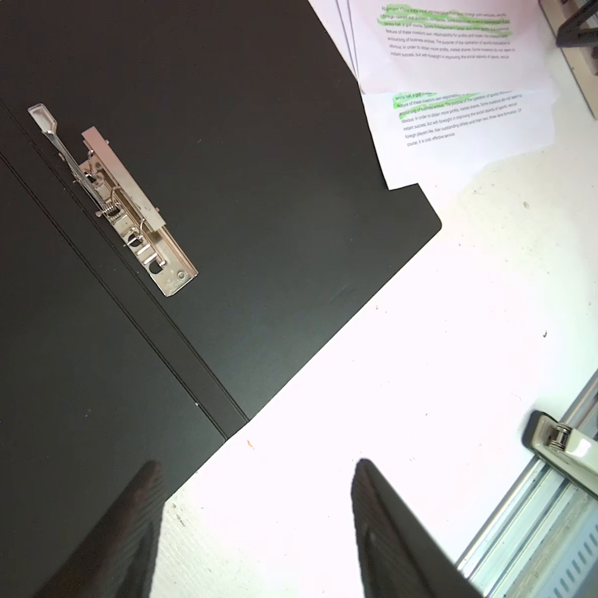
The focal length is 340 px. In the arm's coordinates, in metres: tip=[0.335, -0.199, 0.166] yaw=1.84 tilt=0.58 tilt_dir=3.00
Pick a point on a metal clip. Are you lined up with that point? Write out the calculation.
Metal clip: at (102, 175)
Spot straight below the gripper: (196, 382)
Gap right in the picture ≈ -0.064 m
Gap up in the picture ≈ 0.135 m
Picture right, in the arm's axes = (cos(yaw), sin(yaw)) = (cos(1.84), sin(1.84)) = (-0.266, 0.964)
Picture up, in the arm's axes = (-sin(yaw), cos(yaw)) = (-0.964, -0.266)
Move = gap right × picture right + gap up × picture up = -0.064 × (-0.266, 0.964) + 0.135 × (-0.964, -0.266) = (-0.113, -0.098) m
Goal = tip + move = (0.335, -0.199) + (-0.113, -0.098) = (0.222, -0.297) m
Distance to move = √((-0.113)² + (-0.098)²) = 0.150 m
Lined up (within 0.02 m)? 0.150 ≥ 0.02, so no
